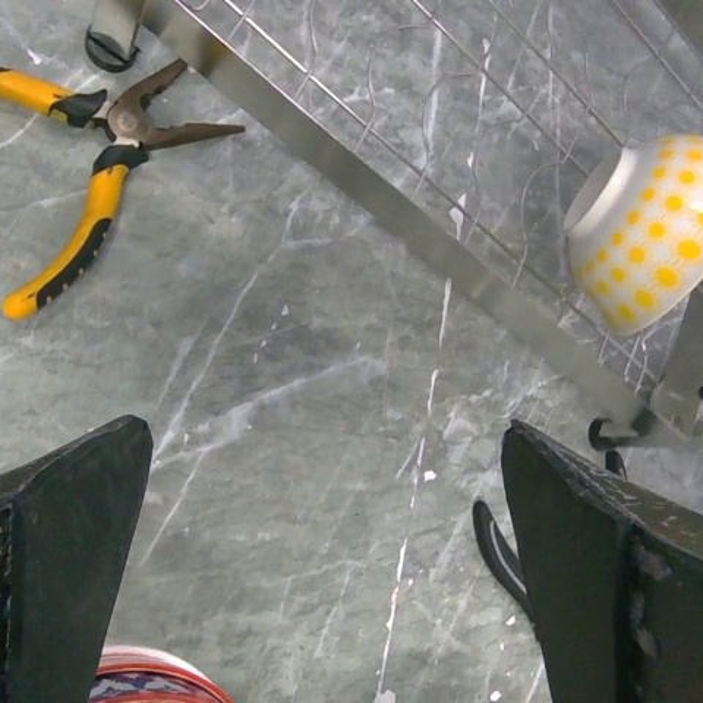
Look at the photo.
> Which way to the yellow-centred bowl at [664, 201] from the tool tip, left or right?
I'm going with right.
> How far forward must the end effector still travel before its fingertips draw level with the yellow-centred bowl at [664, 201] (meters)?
About 0.172 m, forward only.
